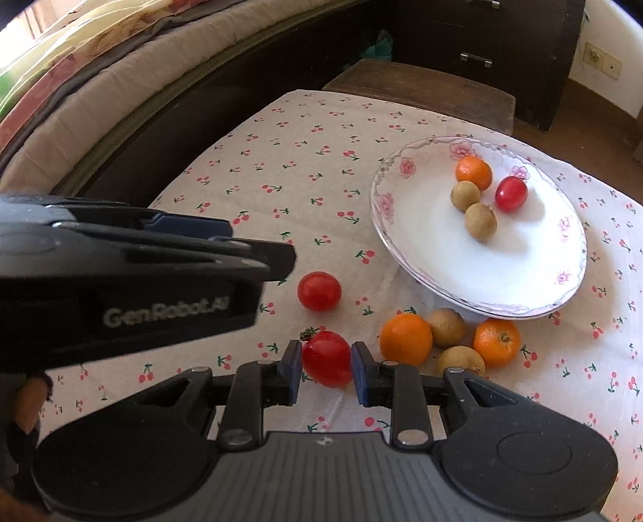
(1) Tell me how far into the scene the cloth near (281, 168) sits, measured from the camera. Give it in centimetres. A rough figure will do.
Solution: 28 cm or so.
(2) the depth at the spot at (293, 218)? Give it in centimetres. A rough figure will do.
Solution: 25 cm.
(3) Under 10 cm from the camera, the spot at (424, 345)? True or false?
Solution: False.
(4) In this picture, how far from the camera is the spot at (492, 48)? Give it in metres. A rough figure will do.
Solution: The spot at (492, 48) sits about 0.53 m away.
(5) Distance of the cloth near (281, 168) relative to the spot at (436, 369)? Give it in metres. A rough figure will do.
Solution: Somewhere around 0.23 m.
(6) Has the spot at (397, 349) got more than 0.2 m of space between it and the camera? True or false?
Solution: False.
